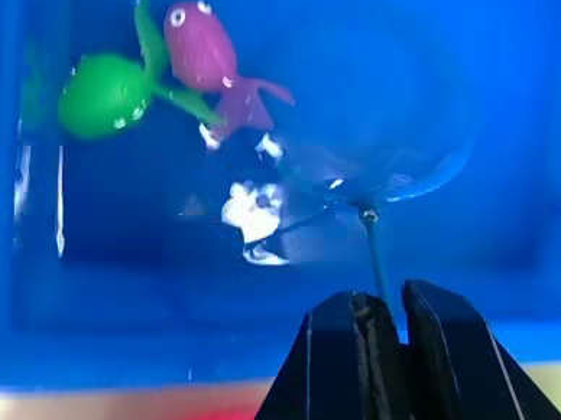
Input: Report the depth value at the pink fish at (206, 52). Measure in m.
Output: 0.165 metres
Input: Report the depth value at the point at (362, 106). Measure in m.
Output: 0.192 metres
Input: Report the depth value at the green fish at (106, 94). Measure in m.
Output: 0.159 metres
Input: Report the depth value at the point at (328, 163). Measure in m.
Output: 0.189 metres
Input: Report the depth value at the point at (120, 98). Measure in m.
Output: 0.160 metres
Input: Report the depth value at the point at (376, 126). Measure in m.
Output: 0.194 metres
